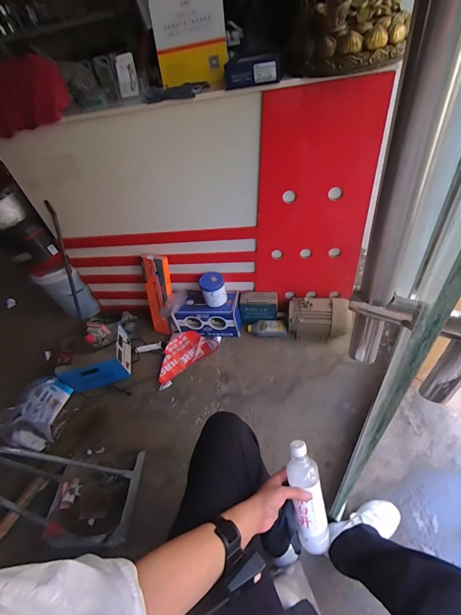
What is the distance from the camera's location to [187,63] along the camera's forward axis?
3.124ft

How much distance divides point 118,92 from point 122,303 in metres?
1.076

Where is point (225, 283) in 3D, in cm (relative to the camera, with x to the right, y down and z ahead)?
(-2.7, -11.8, 145.2)

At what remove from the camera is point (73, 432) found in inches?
50.35

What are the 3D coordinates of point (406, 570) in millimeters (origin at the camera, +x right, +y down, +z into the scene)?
(352, 524, 587)

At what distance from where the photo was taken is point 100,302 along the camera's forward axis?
176.9 cm

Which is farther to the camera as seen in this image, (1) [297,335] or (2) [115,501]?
(1) [297,335]

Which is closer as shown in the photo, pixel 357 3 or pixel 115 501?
pixel 357 3

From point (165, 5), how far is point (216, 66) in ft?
0.707

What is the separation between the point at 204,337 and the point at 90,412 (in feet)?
2.049

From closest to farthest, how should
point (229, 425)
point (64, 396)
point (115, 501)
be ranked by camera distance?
point (229, 425) < point (115, 501) < point (64, 396)

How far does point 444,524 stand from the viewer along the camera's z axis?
90.8cm

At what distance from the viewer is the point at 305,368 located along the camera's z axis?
134.7cm

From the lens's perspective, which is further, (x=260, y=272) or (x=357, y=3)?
(x=260, y=272)

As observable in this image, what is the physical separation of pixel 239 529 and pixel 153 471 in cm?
76.1

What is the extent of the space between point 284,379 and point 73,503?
95.4cm

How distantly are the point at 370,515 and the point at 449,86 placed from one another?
106.6 centimetres

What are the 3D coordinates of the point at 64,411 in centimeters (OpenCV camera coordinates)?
(-72.0, 45.2, 127.9)

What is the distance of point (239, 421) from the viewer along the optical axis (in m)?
0.692

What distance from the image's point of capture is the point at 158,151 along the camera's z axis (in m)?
1.342

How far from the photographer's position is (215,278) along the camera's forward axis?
1.426 m

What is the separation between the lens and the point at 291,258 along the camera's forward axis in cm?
130.8

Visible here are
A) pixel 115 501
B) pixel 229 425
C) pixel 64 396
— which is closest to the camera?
pixel 229 425
